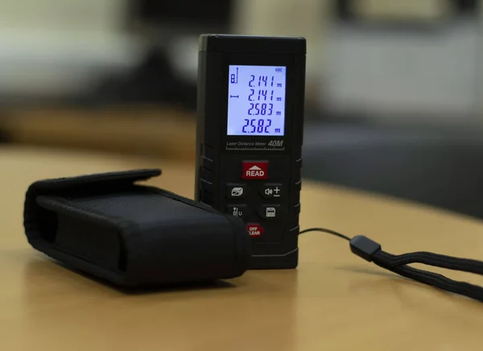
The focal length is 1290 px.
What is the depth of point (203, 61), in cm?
62.9
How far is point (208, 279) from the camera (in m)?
0.60
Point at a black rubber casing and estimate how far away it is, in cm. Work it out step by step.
Pixel: (231, 157)
Edges: (239, 36), (268, 268)
Size in the image = sqrt((268 - 239)^2 + (268 - 36)^2) = 234 px
True size ≈ 11.5 cm
Depth = focal length * true size / size in the image = 1290 * 11.5 / 234 = 63.4 cm
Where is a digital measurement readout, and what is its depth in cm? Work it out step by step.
Pixel: (256, 100)
Edges: (254, 134), (258, 66)
Size in the image = sqrt((258 - 254)^2 + (134 - 66)^2) = 68 px
True size ≈ 3.4 cm
Depth = focal length * true size / size in the image = 1290 * 3.4 / 68 = 64.5 cm
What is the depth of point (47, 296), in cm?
58.2
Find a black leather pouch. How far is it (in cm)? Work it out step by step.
Pixel: (132, 230)
Edges: (24, 209), (249, 254)
Size in the image = sqrt((249 - 24)^2 + (254 - 209)^2) = 229 px
True size ≈ 10.6 cm
Depth = focal length * true size / size in the image = 1290 * 10.6 / 229 = 59.7 cm
